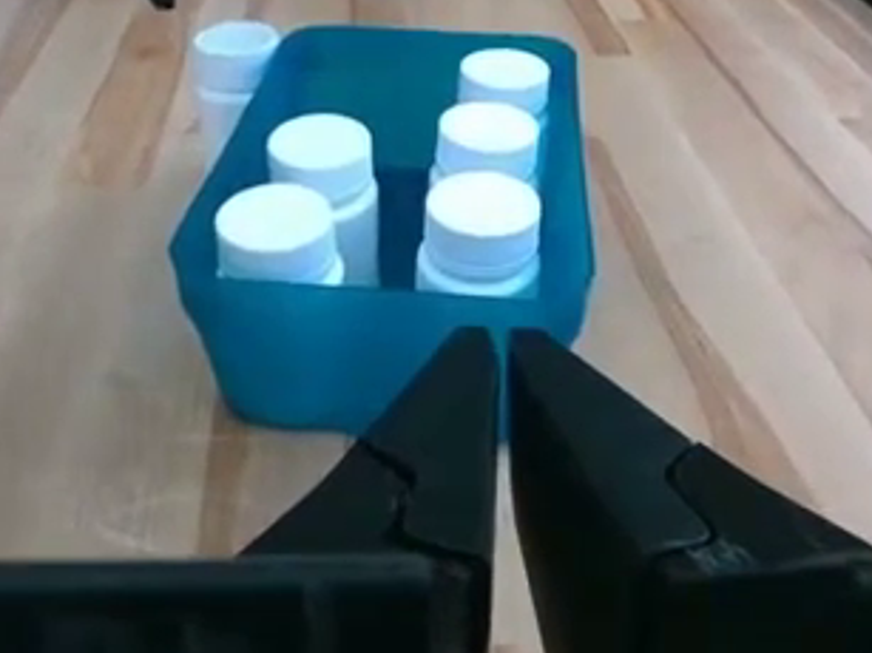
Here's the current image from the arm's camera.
### Relative to the cap seen at <276, 225>, is the teal basket seen at <319, 350> up or down in the image?
down

### If the robot picked up the teal basket seen at <319, 350>, would it need to carry it left or right to reach the bottle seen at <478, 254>?
right

### Which direction must the cap seen at <276, 225> be moved, horizontally, to be centred in the photograph?
right

### Is the cap seen at <276, 225> skinnier than 7 cm? (Y/N)
Y

